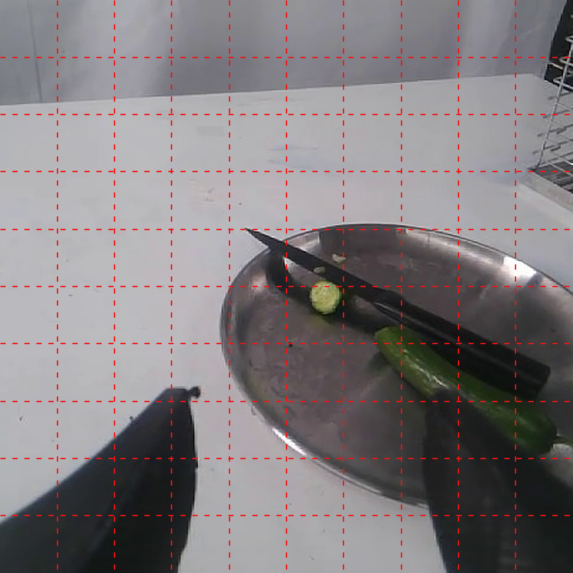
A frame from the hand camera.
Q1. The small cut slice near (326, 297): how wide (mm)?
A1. Around 20 mm

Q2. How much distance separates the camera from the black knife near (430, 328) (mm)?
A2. Around 372 mm

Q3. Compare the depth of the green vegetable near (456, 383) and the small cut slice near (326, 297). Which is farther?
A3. The small cut slice

